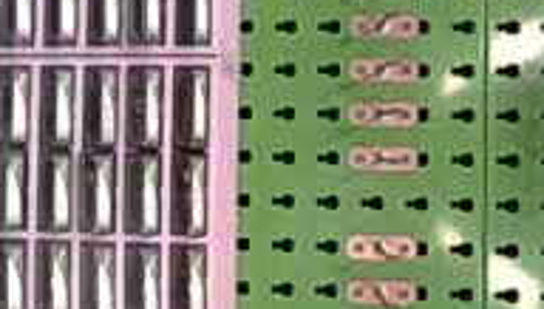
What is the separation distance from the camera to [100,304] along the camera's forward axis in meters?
0.56

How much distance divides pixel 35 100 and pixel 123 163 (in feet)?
0.33

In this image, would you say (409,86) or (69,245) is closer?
(69,245)

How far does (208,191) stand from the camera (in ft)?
1.81

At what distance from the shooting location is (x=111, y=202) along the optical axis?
0.55 metres

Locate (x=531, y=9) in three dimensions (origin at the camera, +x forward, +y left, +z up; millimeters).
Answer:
(675, -288, 161)

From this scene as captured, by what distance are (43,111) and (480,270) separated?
48.6 centimetres

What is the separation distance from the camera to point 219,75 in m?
0.56

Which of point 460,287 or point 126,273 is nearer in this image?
point 126,273

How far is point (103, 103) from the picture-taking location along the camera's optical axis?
550 millimetres

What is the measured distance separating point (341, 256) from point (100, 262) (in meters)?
0.27

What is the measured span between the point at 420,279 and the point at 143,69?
37.9 cm

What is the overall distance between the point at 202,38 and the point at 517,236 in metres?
0.41

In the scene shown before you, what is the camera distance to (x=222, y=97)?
59.9cm

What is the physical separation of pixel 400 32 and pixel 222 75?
0.725ft

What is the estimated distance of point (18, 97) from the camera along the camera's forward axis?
21.86 inches

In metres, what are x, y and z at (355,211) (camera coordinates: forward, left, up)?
(0.692, -0.093, -0.063)

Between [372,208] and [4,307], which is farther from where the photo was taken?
[372,208]

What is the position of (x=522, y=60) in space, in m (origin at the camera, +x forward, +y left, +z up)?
(0.677, -0.278, 0.104)

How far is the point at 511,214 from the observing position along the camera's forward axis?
678 millimetres

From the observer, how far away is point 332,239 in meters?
0.69
